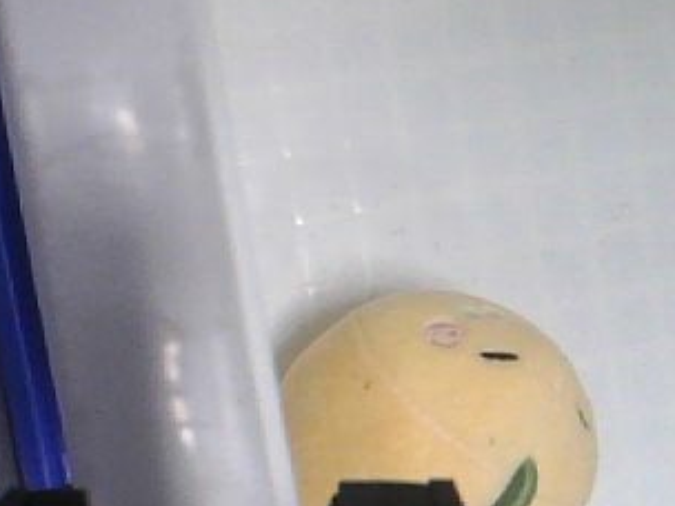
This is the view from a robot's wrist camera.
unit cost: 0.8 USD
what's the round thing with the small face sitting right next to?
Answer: the white bin's side wall
Report the depth value at the yellow ball at x=434, y=411. A rough figure will do.
Answer: 25 cm.
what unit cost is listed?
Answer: 0.8 USD
Check: the spot at x=414, y=331 nearer than 10 cm to camera?
Answer: Nope.
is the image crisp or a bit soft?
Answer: a bit soft and grainy
Depth reading at the spot at x=227, y=376? A rough figure will do.
Answer: 8 cm.
Out of the spot at x=296, y=65 and the spot at x=38, y=132, which is closer in?
Answer: The spot at x=38, y=132.
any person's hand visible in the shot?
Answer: no
